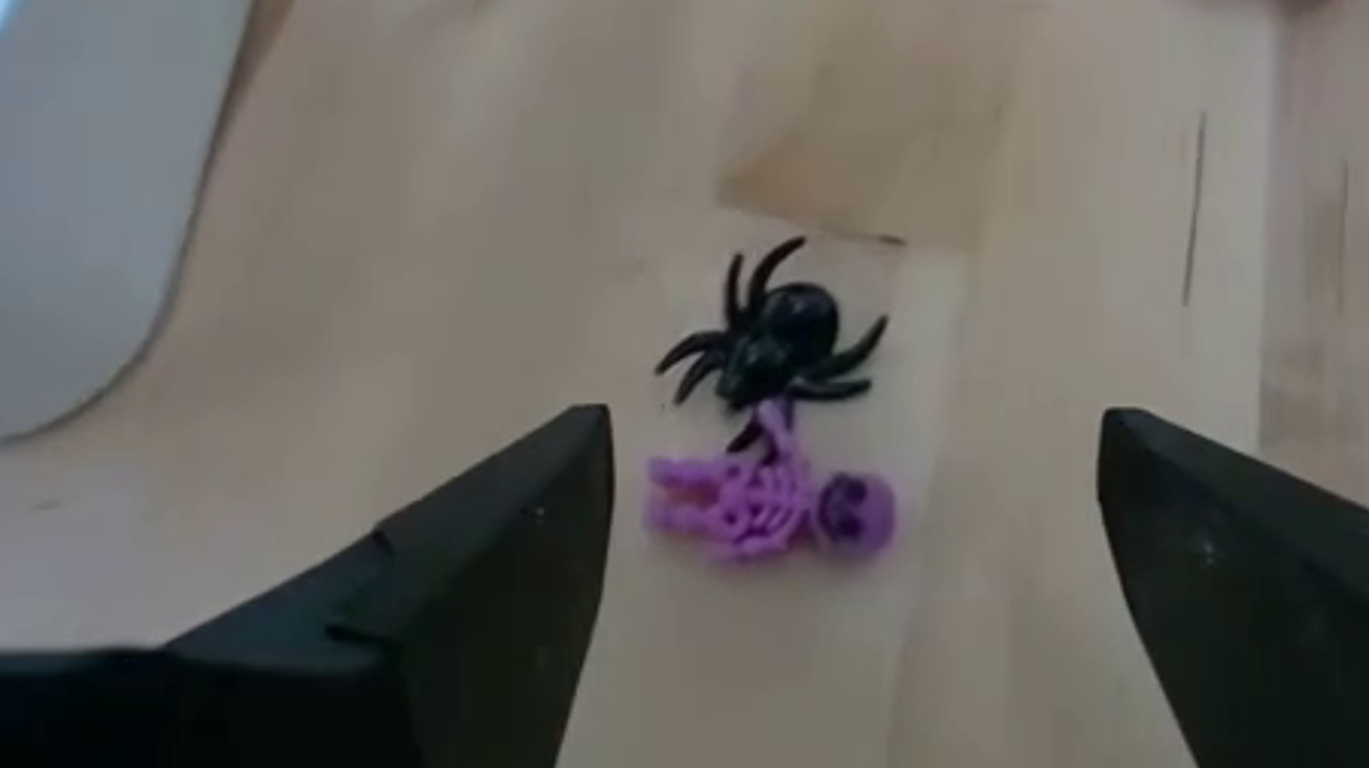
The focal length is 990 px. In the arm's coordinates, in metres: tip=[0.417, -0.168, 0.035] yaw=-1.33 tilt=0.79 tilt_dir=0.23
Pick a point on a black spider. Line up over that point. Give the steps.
Black spider: pixel (775, 344)
Spot straight below the gripper: (845, 500)
Offset right in the picture ≈ -0.008 m
Offset up in the picture ≈ 0.025 m
Picture right, in the arm's axes = (cos(yaw), sin(yaw)) = (cos(-1.33), sin(-1.33)) = (0.238, -0.971)
Picture up, in the arm's axes = (-sin(yaw), cos(yaw)) = (0.971, 0.238)
Move = offset right × picture right + offset up × picture up = -0.008 × (0.238, -0.971) + 0.025 × (0.971, 0.238) = (0.022, 0.014) m
Goal = tip + move = (0.417, -0.168) + (0.022, 0.014) = (0.439, -0.154) m
Length of the move = √(0.022² + 0.014²) = 0.026 m
Lined up already (within 0.02 m)? 0.026 ≥ 0.02, so no
